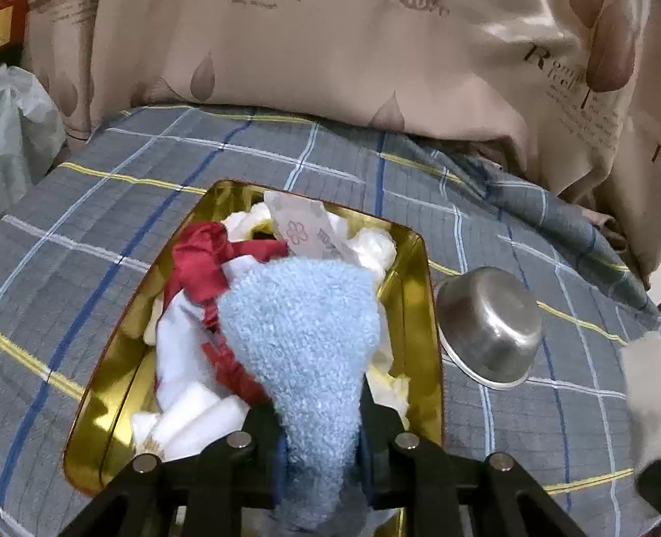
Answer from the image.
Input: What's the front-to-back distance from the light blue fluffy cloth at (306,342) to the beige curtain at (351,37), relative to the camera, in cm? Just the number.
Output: 23.6
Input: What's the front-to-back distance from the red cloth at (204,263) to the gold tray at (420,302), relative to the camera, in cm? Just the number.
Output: 7.3
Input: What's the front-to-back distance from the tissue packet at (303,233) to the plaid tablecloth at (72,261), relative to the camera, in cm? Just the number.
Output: 3.1
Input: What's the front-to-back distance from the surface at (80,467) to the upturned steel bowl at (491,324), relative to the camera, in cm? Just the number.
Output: 13.6
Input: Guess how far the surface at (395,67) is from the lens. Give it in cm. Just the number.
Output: 36.3
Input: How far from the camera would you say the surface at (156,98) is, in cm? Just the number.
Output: 43.9
